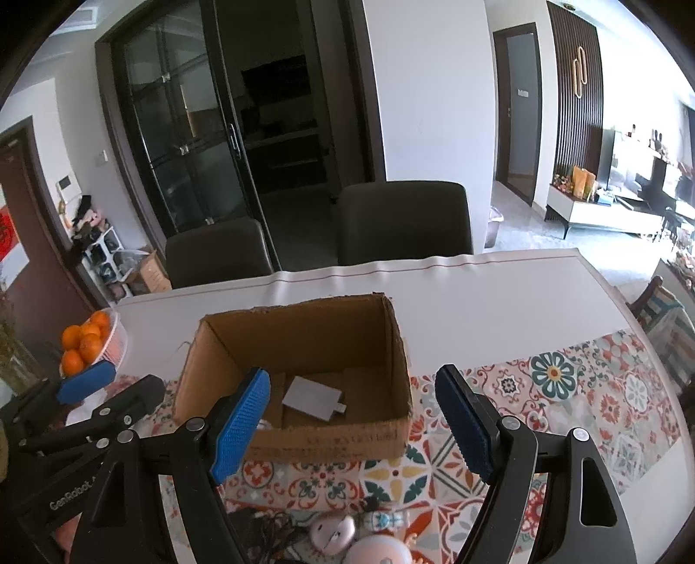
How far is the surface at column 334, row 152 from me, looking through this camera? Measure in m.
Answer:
~1.37 m
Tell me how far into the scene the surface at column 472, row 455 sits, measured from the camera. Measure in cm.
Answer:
~7 cm
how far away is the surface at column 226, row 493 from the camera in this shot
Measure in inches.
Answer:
~10 in
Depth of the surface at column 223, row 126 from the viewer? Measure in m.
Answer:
~1.10 m
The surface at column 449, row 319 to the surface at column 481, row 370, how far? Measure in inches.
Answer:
~5 in
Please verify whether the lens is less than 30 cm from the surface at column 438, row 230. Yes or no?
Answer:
no
